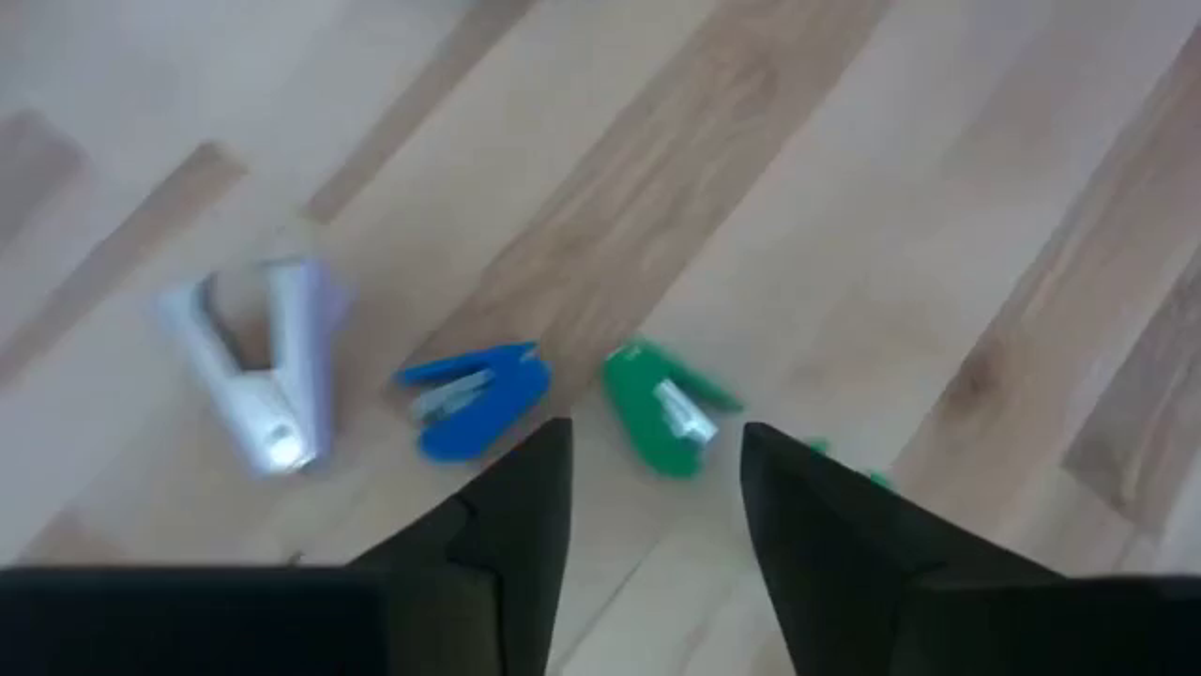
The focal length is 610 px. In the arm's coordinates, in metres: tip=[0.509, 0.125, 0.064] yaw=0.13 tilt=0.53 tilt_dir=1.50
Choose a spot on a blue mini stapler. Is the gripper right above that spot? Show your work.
Blue mini stapler: at (475, 397)
Where the gripper would land: (611, 442)
Error right in the image ≈ -0.038 m
Error up in the image ≈ 0.012 m
Image right, in the arm's axes = (cos(yaw), sin(yaw)) = (cos(0.13), sin(0.13)) = (0.992, 0.130)
Image up, in the arm's axes = (-sin(yaw), cos(yaw)) = (-0.130, 0.992)
Move = error right · image right + error up · image up = -0.038 · (0.992, 0.130) + 0.012 · (-0.130, 0.992) = (-0.039, 0.007) m
New position = tip + move = (0.509, 0.125) + (-0.039, 0.007) = (0.470, 0.132) m
Distance to move = √((-0.039)² + 0.007²) = 0.040 m
Lined up (within 0.02 m)? 0.040 ≥ 0.02, so no
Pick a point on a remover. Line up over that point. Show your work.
Remover: at (276, 423)
Where the gripper would land: (611, 442)
Error right in the image ≈ -0.090 m
Error up in the image ≈ 0.005 m
Image right, in the arm's axes = (cos(yaw), sin(yaw)) = (cos(0.13), sin(0.13)) = (0.992, 0.130)
Image up, in the arm's axes = (-sin(yaw), cos(yaw)) = (-0.130, 0.992)
Move = error right · image right + error up · image up = -0.090 · (0.992, 0.130) + 0.005 · (-0.130, 0.992) = (-0.090, -0.007) m
New position = tip + move = (0.509, 0.125) + (-0.090, -0.007) = (0.419, 0.118) m
Distance to move = √((-0.090)² + (-0.007)²) = 0.090 m
Lined up to begin with (within 0.02 m)? 0.090 ≥ 0.02, so no
